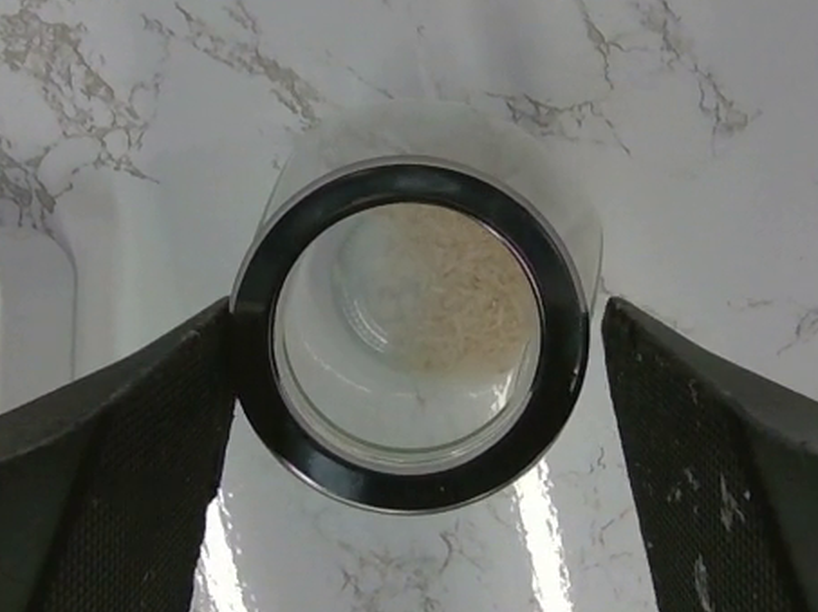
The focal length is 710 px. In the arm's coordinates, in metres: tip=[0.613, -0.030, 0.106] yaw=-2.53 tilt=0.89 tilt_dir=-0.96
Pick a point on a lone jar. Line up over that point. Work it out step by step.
Lone jar: at (410, 320)
Where the gripper would land: (421, 283)
Error right in the picture ≈ -0.003 m
Error up in the picture ≈ -0.011 m
Picture right, in the arm's axes = (cos(yaw), sin(yaw)) = (cos(-2.53), sin(-2.53)) = (-0.819, -0.574)
Picture up, in the arm's axes = (-sin(yaw), cos(yaw)) = (0.574, -0.819)
Move = error right * picture right + error up * picture up = -0.003 * (-0.819, -0.574) + (-0.011) * (0.574, -0.819) = (-0.004, 0.011) m
New position = tip + move = (0.613, -0.030) + (-0.004, 0.011) = (0.609, -0.019) m
Distance to move = sqrt((-0.004)^2 + 0.011^2) = 0.012 m
Lined up already (within 0.02 m)? 0.012 < 0.02, so yes
